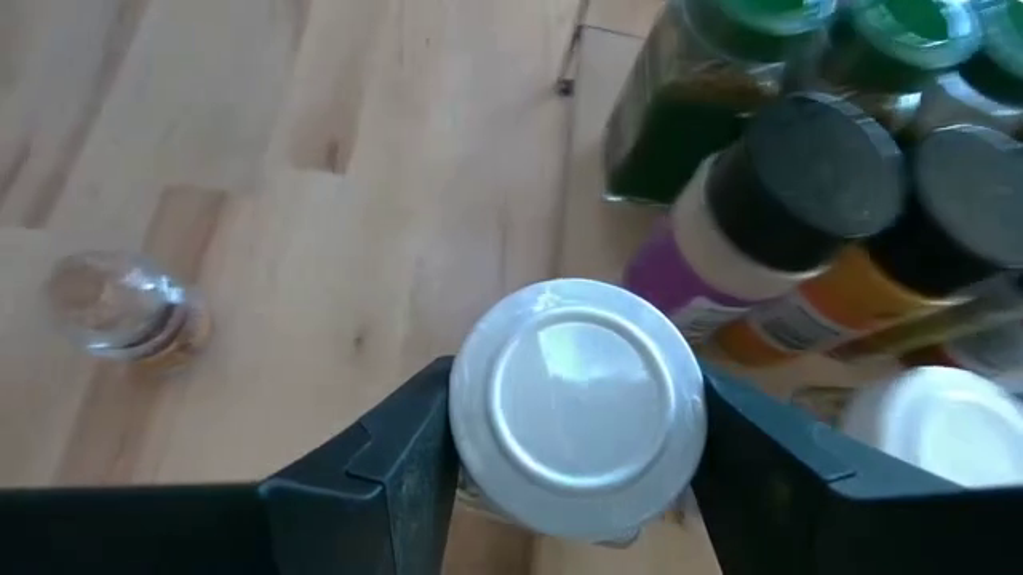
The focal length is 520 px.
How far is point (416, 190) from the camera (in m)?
0.29
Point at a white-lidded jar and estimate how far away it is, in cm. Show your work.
Location: (576, 401)
Edge pixels: (558, 535), (597, 281)
Size in the image = √((597 − 558)² + (535 − 281)²) = 257 px
True size ≈ 4.2 cm
Distance from the camera = focal length × true size ÷ size in the image = 520 × 4.2 ÷ 257 = 8.5 cm
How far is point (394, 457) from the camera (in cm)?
6.5
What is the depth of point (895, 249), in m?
0.14
